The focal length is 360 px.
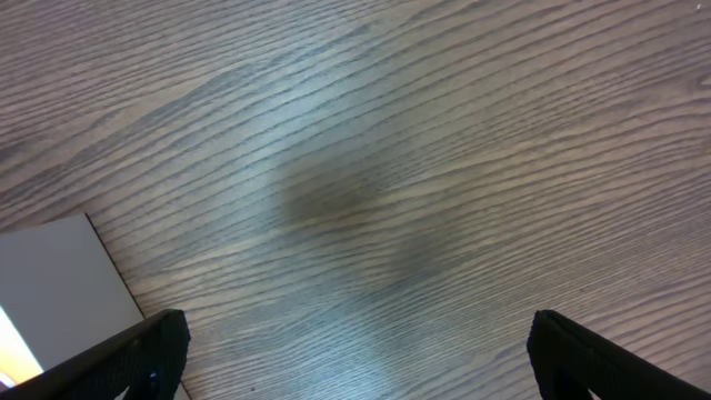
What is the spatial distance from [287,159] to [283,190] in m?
0.023

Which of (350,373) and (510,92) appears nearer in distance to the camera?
(510,92)

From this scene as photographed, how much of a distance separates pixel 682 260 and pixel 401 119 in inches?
10.76

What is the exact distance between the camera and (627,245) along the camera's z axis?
11.81 inches

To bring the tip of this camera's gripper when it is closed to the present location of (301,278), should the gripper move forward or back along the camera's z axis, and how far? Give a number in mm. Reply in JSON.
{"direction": "forward", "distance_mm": 186}

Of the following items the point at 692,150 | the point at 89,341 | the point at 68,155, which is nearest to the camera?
the point at 89,341

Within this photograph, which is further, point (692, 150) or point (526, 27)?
point (692, 150)

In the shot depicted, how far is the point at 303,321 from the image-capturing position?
28.6cm

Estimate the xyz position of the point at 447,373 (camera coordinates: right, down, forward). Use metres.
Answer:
(0.080, 0.148, 0.303)

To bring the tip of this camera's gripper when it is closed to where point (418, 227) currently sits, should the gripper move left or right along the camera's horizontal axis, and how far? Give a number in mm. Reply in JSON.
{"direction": "right", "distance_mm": 52}

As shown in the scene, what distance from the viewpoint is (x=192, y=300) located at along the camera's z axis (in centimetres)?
27.6

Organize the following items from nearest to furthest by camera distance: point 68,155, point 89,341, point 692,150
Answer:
1. point 89,341
2. point 68,155
3. point 692,150

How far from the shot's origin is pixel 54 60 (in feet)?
0.805

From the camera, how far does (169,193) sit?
10.39 inches

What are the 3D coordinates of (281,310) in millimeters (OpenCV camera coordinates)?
(-56, 88, 283)

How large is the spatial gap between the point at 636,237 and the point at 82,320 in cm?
41.2

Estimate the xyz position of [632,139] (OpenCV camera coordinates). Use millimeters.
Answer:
(225, -47, 287)

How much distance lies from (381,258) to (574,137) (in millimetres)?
180

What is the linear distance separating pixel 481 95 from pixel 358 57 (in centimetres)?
9.7

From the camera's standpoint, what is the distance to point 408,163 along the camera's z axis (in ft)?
0.902

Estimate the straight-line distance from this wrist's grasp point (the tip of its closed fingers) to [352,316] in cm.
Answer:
20.2

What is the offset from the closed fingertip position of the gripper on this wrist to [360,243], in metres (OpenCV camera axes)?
(0.007, 0.000, 0.186)

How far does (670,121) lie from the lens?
287 millimetres

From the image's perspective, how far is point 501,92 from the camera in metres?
0.273

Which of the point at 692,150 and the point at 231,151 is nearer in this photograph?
the point at 231,151

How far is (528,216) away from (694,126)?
154 millimetres

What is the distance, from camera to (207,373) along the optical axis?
28.6 cm
